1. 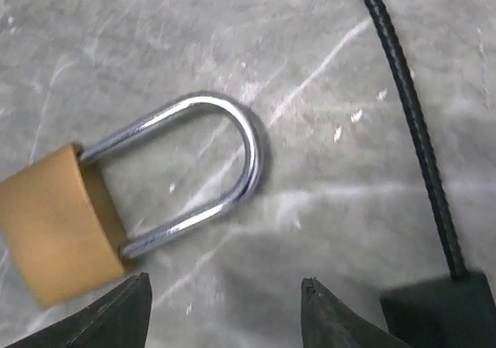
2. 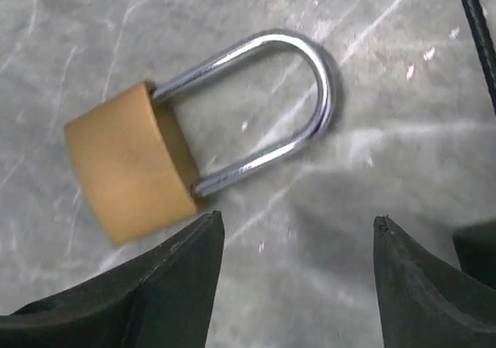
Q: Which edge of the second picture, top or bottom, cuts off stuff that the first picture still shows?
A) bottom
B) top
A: B
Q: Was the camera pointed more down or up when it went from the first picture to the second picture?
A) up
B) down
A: B
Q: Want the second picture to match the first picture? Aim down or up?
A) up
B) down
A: A
